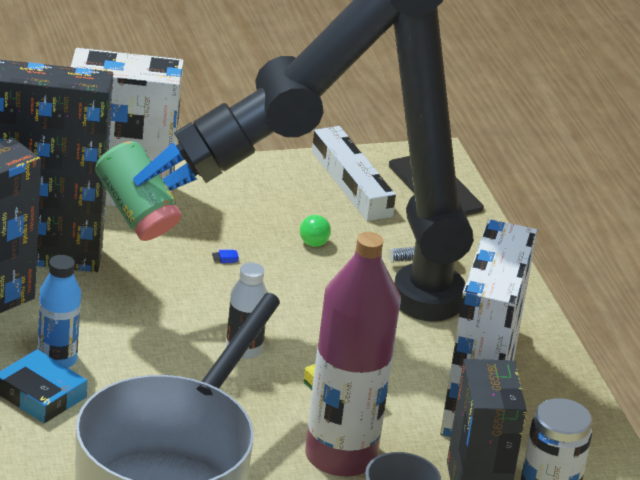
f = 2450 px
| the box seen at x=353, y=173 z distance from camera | 3.4 meters |
